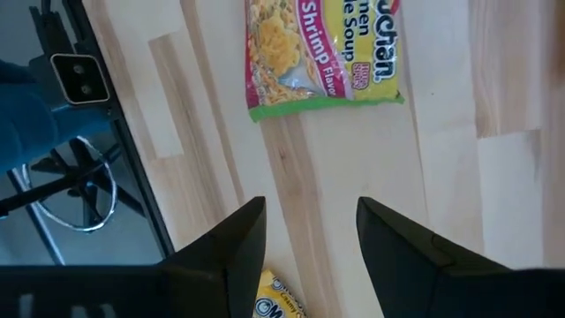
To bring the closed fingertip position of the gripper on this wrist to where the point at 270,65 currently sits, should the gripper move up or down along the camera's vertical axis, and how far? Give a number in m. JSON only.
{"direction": "up", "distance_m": 0.089}

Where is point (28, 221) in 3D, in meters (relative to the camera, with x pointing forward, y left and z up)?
(1.439, 1.321, -0.309)

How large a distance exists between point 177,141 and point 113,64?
0.318 feet

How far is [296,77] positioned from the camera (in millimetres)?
210

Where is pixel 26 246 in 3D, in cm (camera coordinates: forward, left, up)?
(149.9, 138.4, -45.8)

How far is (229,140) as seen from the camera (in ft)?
0.913

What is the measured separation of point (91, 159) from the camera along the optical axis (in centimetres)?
120.2

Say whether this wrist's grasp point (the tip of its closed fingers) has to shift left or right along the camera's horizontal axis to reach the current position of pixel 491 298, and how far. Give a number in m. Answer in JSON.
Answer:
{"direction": "right", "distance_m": 0.022}

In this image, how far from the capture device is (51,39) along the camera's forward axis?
0.791 feet

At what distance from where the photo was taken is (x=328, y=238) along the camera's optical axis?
28.8cm

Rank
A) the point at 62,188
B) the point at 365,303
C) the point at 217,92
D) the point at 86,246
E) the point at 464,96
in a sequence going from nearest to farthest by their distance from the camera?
the point at 464,96, the point at 217,92, the point at 365,303, the point at 62,188, the point at 86,246

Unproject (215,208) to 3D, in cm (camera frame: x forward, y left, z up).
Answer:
(30.6, 7.6, -5.2)

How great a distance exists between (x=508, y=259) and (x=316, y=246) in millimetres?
175

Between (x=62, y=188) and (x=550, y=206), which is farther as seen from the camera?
(x=62, y=188)

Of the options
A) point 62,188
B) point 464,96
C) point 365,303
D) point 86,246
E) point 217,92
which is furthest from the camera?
point 86,246

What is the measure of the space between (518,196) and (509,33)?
132 mm

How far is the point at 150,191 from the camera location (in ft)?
1.039

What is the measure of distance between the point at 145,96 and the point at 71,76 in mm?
61

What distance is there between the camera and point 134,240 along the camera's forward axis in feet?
4.315

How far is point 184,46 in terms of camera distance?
259 millimetres

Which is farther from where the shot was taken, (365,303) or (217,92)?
(365,303)

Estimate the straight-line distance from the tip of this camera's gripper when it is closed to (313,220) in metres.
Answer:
0.182

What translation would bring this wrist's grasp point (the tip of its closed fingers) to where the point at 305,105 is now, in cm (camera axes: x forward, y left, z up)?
(12.1, -0.5, 6.3)

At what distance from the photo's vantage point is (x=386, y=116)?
0.241m

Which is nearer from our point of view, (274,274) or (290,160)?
(290,160)

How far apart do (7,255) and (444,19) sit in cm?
222.4

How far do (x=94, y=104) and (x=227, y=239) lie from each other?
0.262 metres
